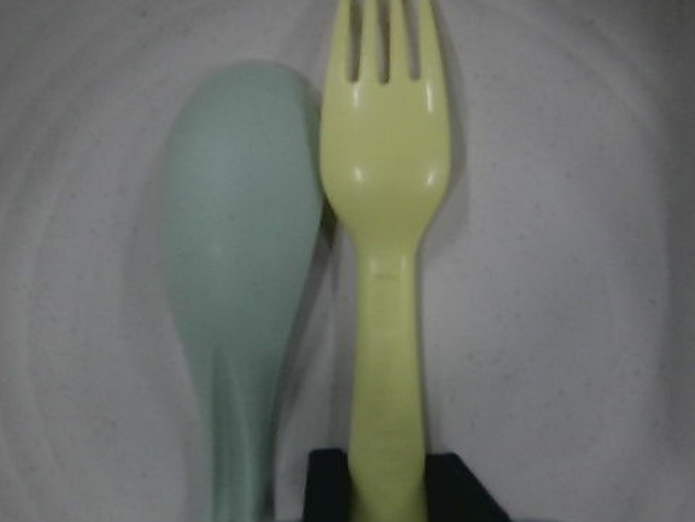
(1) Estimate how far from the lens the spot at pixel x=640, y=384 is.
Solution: 15.2 cm
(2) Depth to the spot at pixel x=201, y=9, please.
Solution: 14.5 cm
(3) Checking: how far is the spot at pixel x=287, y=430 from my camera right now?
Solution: 15.7 cm
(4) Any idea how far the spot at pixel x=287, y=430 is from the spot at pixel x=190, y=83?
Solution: 8.2 cm
